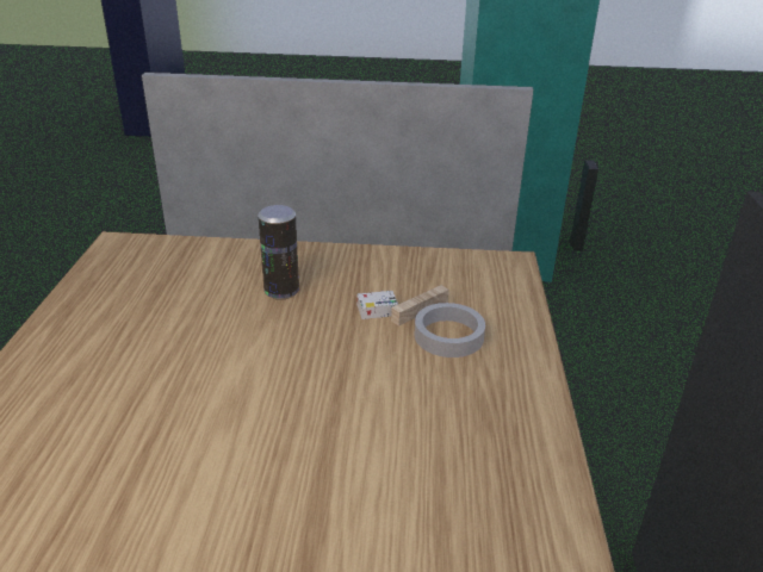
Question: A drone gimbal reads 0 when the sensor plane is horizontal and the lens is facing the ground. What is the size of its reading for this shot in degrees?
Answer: 58

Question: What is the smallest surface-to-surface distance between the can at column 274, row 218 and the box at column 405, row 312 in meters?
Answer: 0.15

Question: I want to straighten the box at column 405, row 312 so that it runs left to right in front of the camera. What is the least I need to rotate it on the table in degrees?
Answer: 40

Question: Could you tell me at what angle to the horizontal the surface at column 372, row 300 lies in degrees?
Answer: 2

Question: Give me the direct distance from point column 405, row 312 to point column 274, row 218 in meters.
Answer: 0.23

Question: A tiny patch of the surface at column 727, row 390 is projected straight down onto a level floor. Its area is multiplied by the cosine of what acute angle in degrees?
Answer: 90

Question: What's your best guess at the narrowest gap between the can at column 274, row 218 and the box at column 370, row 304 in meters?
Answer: 0.09

